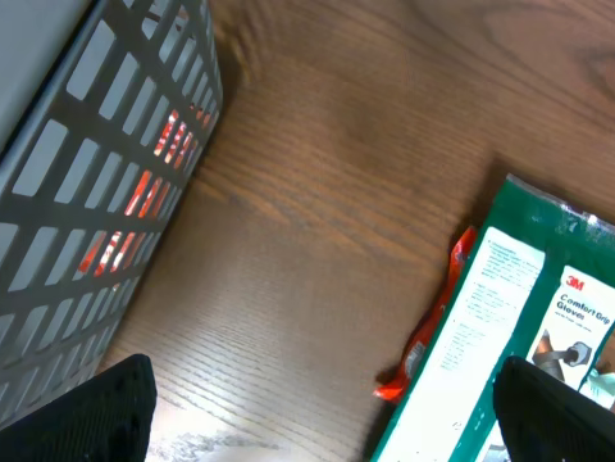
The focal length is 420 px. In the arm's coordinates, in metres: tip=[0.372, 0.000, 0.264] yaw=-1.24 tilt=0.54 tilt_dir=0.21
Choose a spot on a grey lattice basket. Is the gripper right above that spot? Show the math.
Grey lattice basket: pixel (32, 244)
Spot straight below the gripper: (298, 295)
Offset right in the image ≈ -0.103 m
Offset up in the image ≈ 0.032 m
Image right, in the arm's axes = (cos(yaw), sin(yaw)) = (cos(-1.24), sin(-1.24)) = (0.325, -0.946)
Image up, in the arm's axes = (-sin(yaw), cos(yaw)) = (0.946, 0.325)
Move = offset right · image right + offset up · image up = -0.103 · (0.325, -0.946) + 0.032 · (0.946, 0.325) = (-0.003, 0.108) m
Target = tip + move = (0.372, 0.000) + (-0.003, 0.108) = (0.369, 0.108) m
Distance to move = √((-0.003)² + 0.108²) = 0.108 m
Lined up (within 0.02 m)? 0.108 ≥ 0.02, so no
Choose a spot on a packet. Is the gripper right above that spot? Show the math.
Packet: pixel (556, 267)
Spot straight below the gripper: (298, 295)
Offset right in the image ≈ 0.204 m
Offset up in the image ≈ 0.026 m
Image right, in the arm's axes = (cos(yaw), sin(yaw)) = (cos(-1.24), sin(-1.24)) = (0.325, -0.946)
Image up, in the arm's axes = (-sin(yaw), cos(yaw)) = (0.946, 0.325)
Move = offset right · image right + offset up · image up = 0.204 · (0.325, -0.946) + 0.026 · (0.946, 0.325) = (0.091, -0.185) m
Target = tip + move = (0.372, 0.000) + (0.091, -0.185) = (0.463, -0.185) m
Distance to move = √(0.091² + (-0.185)²) = 0.206 m
Lined up (within 0.02 m)? 0.206 ≥ 0.02, so no
